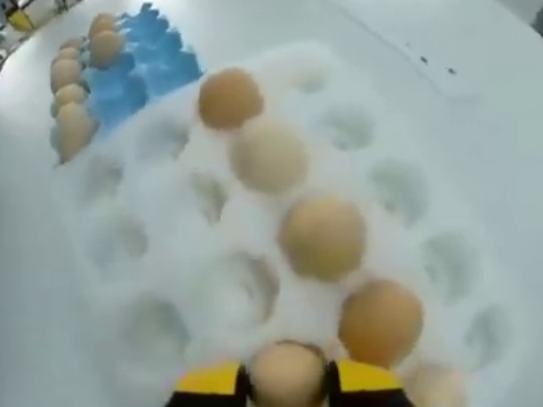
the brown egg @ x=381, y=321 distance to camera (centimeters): 11.1
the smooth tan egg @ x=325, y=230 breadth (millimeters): 39
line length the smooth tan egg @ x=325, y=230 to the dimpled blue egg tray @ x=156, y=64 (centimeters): 20.2
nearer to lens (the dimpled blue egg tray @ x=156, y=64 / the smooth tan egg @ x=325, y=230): smooth tan egg
